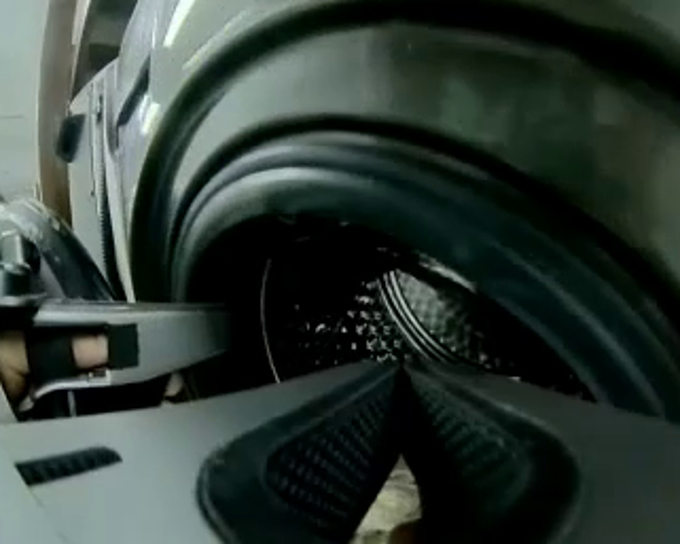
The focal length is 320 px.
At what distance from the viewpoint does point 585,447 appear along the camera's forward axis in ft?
0.173

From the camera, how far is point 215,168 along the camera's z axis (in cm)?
15.9

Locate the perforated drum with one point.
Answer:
(390, 305)

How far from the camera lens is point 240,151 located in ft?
0.481

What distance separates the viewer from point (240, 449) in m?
0.068

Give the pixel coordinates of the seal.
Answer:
(414, 180)

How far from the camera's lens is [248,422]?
7.5 centimetres

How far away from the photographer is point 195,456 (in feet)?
0.207

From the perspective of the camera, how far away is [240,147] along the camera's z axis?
0.146m
